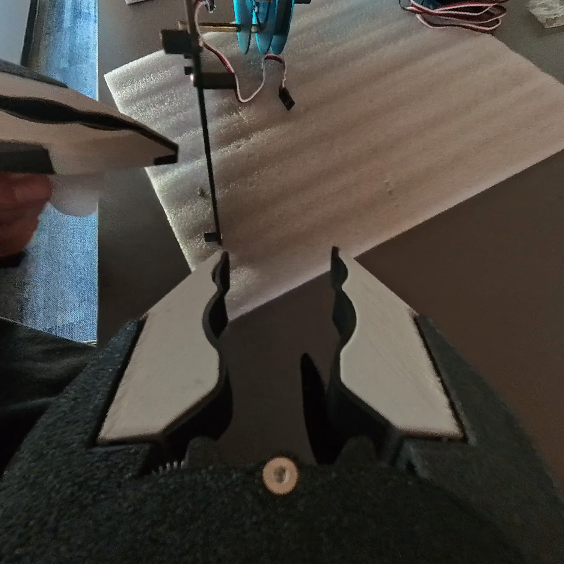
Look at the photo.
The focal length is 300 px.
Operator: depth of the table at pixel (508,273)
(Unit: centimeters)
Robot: 18.3
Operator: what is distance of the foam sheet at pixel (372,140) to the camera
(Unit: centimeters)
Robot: 23.0
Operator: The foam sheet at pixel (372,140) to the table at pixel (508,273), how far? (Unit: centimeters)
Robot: 13.2
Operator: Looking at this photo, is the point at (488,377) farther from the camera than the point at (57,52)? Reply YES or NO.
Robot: NO
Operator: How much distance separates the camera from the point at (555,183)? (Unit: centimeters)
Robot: 20.3
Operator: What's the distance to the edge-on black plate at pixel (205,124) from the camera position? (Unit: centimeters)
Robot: 18.4
